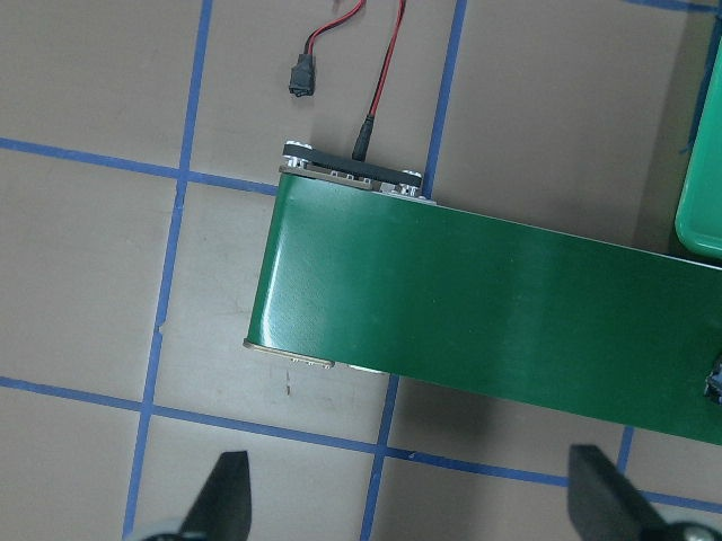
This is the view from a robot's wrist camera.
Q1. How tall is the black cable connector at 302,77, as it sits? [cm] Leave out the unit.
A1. 1.6

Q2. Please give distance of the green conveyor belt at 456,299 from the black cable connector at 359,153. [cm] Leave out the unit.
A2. 17.0

